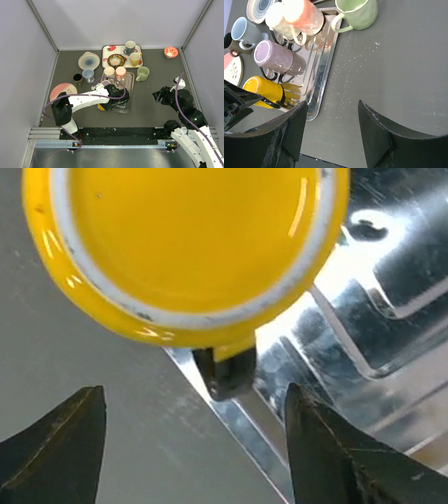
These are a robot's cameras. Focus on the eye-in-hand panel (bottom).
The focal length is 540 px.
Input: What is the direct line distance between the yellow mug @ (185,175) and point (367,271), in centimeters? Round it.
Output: My estimate is 13 cm.
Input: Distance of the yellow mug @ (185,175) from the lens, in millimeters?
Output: About 127 mm from the camera.
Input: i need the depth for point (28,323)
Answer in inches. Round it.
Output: 9 in from the camera.
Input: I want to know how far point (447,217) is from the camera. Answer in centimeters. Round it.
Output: The depth is 23 cm.
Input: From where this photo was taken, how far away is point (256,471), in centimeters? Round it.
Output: Somewhere near 27 cm.
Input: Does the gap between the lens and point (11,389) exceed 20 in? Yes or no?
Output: no
